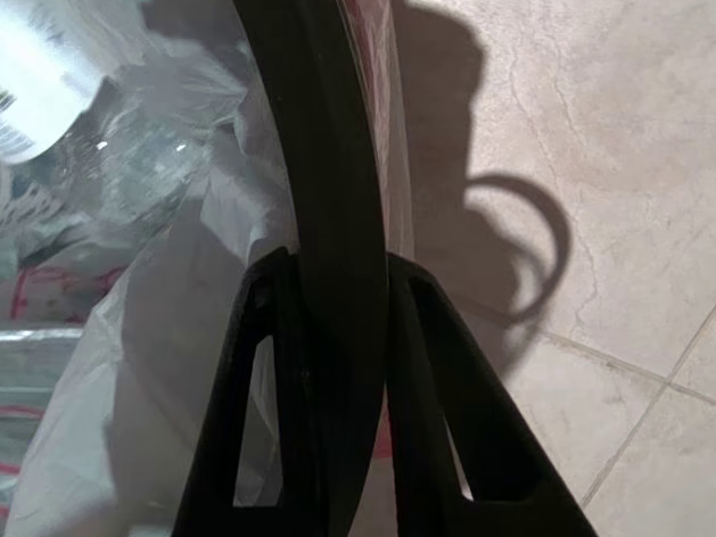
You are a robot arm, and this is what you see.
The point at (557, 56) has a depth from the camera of 14.7 inches.
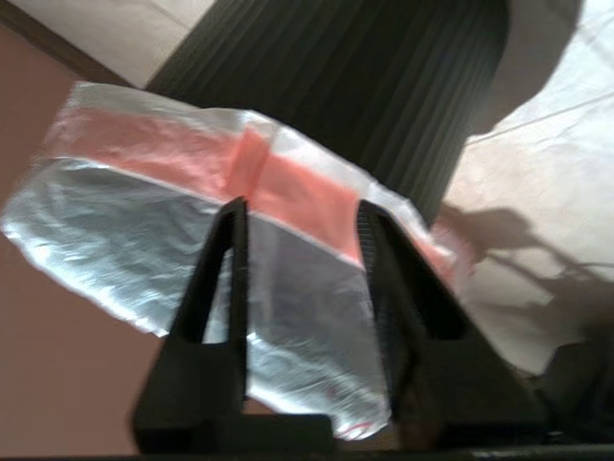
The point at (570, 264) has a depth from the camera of 21.7 inches.
